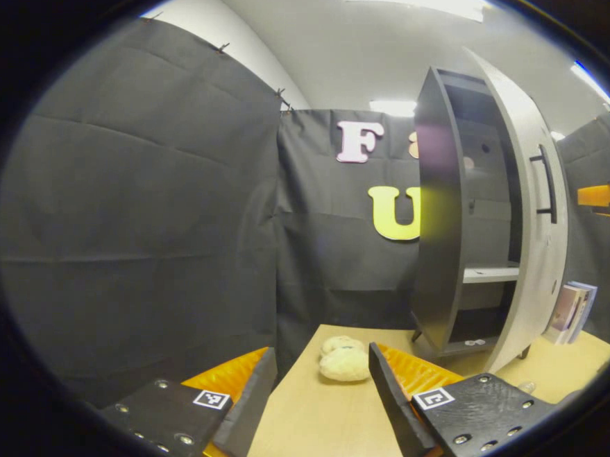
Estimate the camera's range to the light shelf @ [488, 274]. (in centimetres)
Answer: Estimated at 39.9 cm.
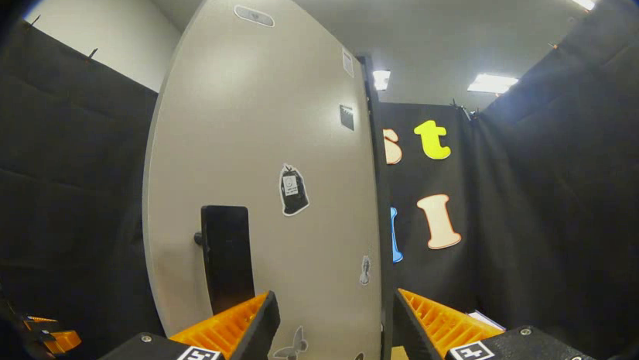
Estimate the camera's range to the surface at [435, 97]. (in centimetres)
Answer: Estimated at 264.4 cm.
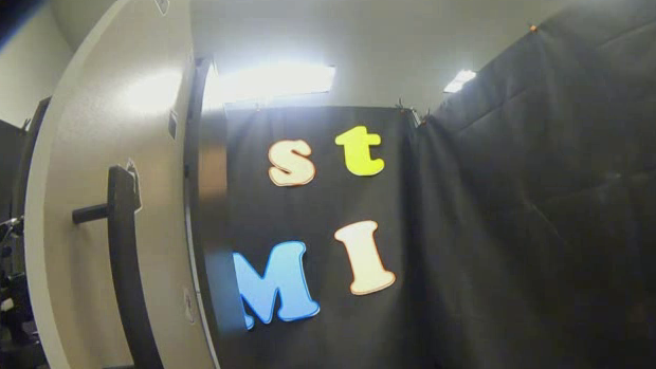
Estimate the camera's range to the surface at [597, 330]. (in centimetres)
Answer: Estimated at 45.3 cm.
